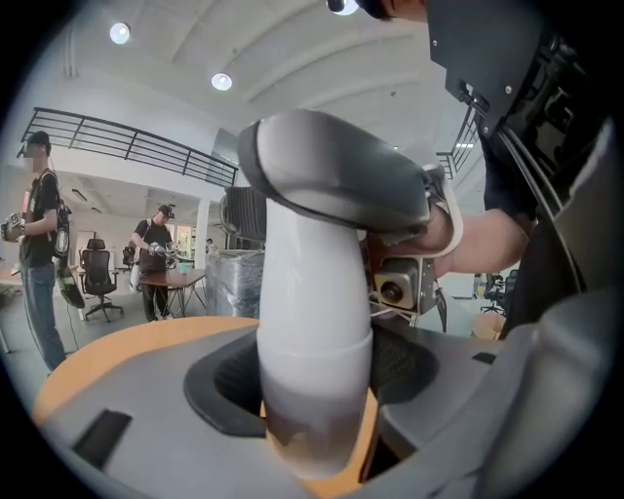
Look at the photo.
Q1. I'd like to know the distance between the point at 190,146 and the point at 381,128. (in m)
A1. approx. 7.25 metres

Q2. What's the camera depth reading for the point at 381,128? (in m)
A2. approx. 4.90 metres

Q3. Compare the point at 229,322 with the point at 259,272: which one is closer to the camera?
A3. the point at 229,322

